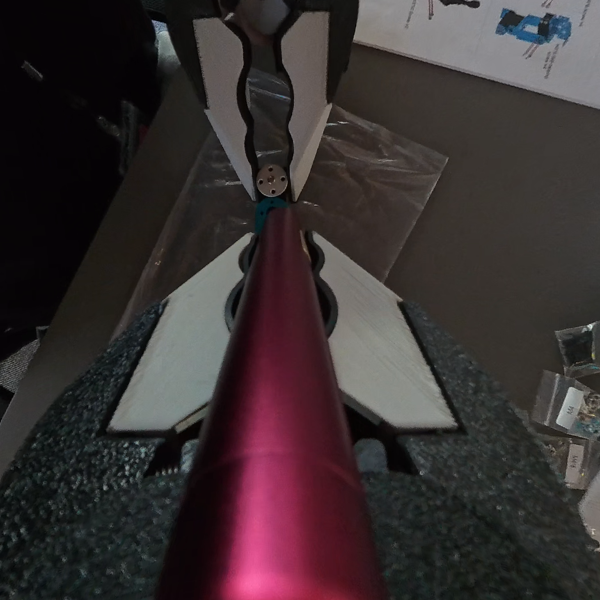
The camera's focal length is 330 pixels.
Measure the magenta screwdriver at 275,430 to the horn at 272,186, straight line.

0.181 m

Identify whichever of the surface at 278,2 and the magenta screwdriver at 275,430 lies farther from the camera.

the surface at 278,2

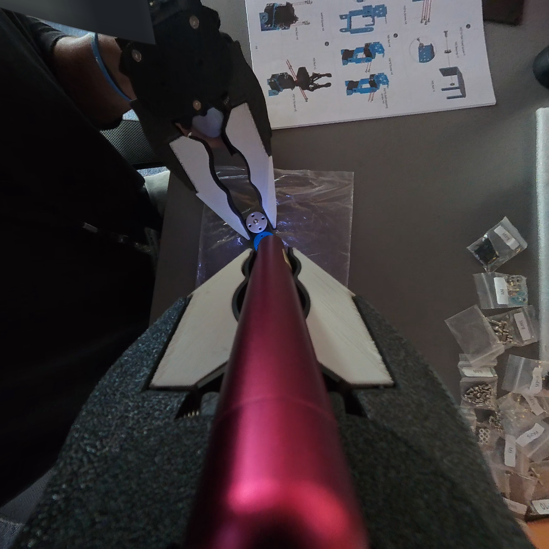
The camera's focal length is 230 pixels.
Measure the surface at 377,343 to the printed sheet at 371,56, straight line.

0.366 m

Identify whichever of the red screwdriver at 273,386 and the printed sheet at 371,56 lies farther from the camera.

the printed sheet

